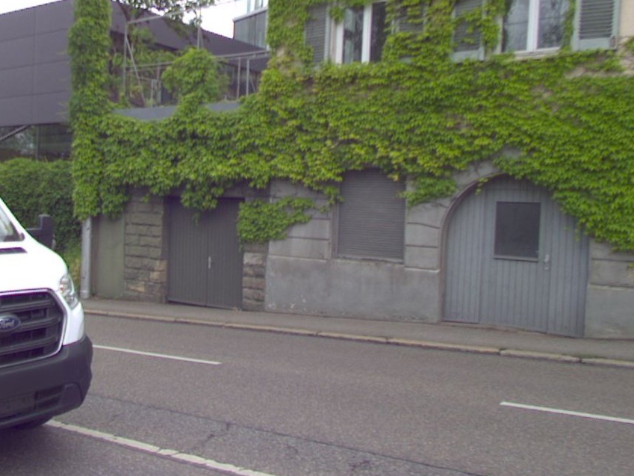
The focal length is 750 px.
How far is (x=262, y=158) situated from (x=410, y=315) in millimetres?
3608

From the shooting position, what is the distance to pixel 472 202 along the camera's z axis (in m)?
11.8

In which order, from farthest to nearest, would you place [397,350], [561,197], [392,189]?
[392,189]
[561,197]
[397,350]

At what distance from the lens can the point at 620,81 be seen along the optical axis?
416 inches

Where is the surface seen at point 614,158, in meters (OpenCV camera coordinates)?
(3.75, -1.01, 10.61)

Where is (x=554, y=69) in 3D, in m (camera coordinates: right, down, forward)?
(3.14, -2.24, 10.95)

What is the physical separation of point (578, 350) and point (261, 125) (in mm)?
6085

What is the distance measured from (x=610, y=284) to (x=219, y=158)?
6.48m

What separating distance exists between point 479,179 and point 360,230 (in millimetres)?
2083

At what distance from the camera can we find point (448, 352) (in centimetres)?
987

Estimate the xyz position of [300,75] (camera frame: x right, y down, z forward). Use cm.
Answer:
(-30, -269, 1288)

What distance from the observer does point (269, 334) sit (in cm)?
1126

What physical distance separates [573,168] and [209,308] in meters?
6.51

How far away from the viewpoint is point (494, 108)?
37.2ft

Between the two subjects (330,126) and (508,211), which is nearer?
(508,211)

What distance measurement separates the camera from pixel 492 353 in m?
9.82

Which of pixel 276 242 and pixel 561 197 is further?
pixel 276 242

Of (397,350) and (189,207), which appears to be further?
(189,207)

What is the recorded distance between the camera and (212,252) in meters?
14.3

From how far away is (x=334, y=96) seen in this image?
41.4ft

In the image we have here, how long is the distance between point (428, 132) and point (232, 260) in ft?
14.4

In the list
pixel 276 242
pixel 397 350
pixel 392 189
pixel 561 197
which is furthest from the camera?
pixel 276 242

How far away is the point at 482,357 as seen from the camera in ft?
31.2
